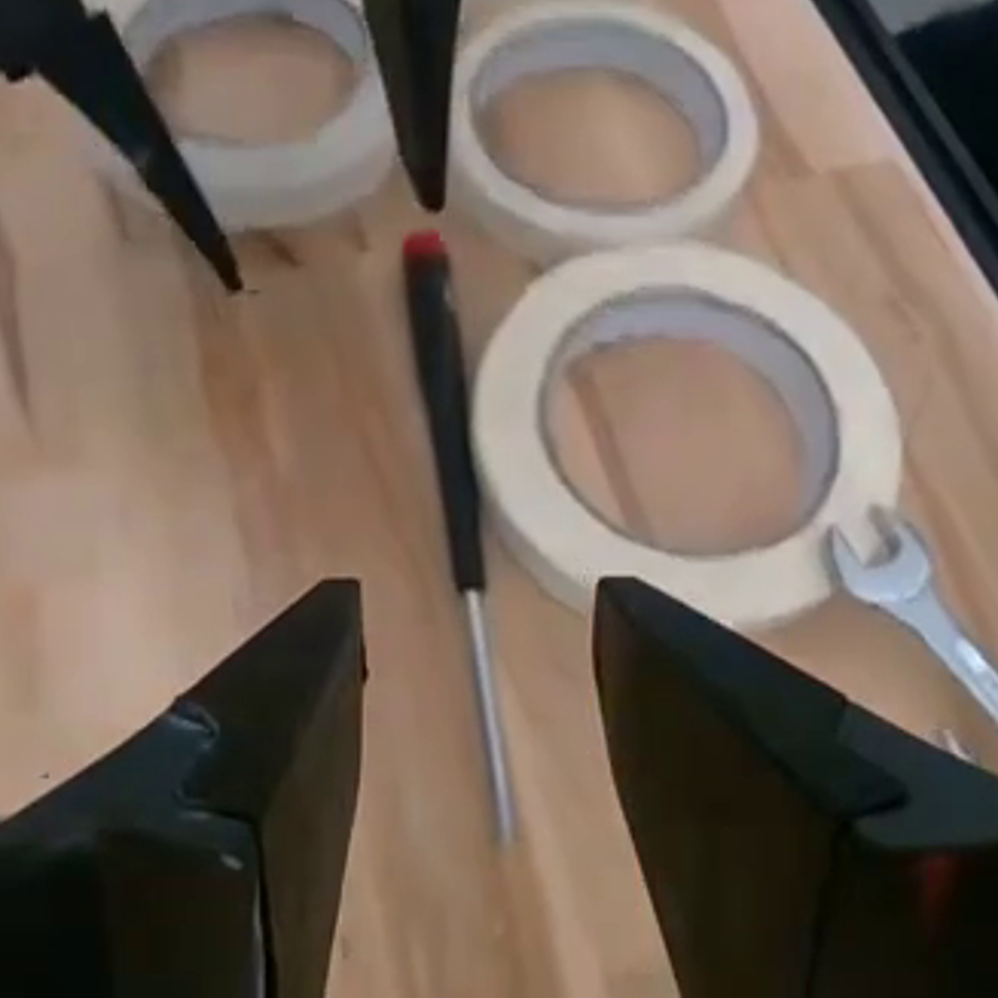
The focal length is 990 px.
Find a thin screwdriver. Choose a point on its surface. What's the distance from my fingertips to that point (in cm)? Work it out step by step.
Where the fingertips would meet: at (490, 631), depth: about 11.0 cm
Thin screwdriver: at (459, 511), depth: about 26.3 cm
Forward = object depth - fingertip depth = 26.3 - 11.0 = 15.3 cm
Right of the fingertips: about 0.6 cm
Down from the fingertips: about -0.5 cm
Distance = sqrt(forward^2 + right^2 + down^2) = sqrt(15.3^2 + 0.6^2 + (-0.5)^2) = 15.3 cm
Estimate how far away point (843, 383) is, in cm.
26.8
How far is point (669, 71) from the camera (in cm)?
32.9
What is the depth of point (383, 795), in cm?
23.7
